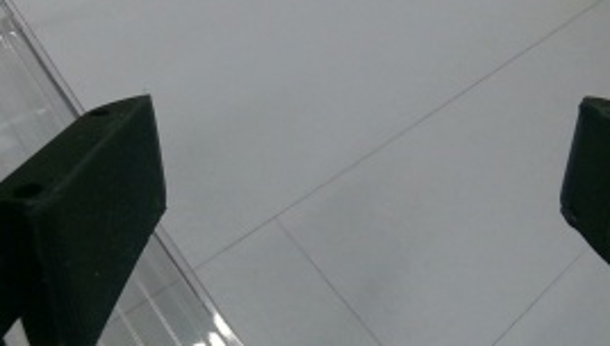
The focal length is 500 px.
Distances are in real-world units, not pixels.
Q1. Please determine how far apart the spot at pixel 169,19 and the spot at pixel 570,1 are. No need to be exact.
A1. 24 centimetres

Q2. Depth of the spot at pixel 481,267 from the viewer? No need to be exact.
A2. 20 centimetres

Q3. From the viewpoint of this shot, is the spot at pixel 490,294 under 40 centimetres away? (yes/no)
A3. yes

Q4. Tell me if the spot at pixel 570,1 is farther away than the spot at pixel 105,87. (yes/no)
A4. yes

